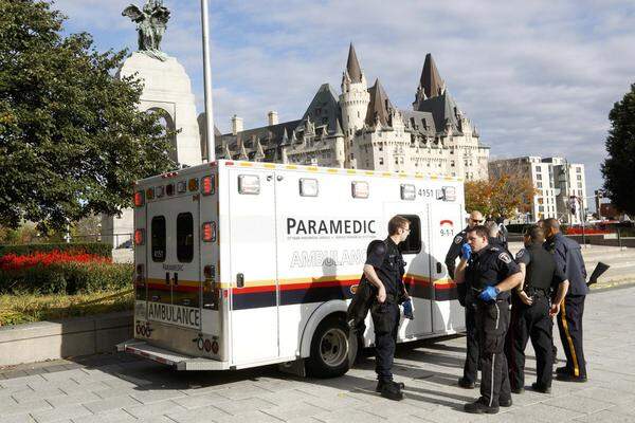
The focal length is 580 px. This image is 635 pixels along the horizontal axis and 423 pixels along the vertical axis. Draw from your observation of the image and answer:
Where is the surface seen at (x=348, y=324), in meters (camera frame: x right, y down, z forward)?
(0.38, 1.37, 7.05)

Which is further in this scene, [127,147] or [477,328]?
[127,147]

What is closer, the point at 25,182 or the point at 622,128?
the point at 25,182

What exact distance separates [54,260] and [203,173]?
380 inches

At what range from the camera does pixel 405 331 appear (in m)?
8.22

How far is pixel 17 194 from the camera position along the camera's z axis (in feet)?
38.4

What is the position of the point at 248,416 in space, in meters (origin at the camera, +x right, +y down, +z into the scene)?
(-0.71, 2.10, 5.96)

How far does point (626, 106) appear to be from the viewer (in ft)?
169

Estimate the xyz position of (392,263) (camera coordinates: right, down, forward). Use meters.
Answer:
(0.83, 0.59, 6.49)

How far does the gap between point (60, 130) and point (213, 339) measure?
26.3 ft

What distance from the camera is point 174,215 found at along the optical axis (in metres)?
7.61

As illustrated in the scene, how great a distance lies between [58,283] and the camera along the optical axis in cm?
1341

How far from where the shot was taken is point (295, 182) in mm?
7410

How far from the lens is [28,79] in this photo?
468 inches

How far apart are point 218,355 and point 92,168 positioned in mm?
8800

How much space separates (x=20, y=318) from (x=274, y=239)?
5.41 m

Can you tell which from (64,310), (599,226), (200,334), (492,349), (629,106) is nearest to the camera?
(492,349)

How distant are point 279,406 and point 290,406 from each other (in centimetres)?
12

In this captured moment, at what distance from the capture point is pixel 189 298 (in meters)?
7.19

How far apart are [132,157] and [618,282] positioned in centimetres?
1533

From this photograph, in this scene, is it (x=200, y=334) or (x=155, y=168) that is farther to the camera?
(x=155, y=168)

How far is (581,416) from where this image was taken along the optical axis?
5.62m

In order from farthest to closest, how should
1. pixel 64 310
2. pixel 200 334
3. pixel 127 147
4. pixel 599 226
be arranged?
pixel 599 226, pixel 127 147, pixel 64 310, pixel 200 334
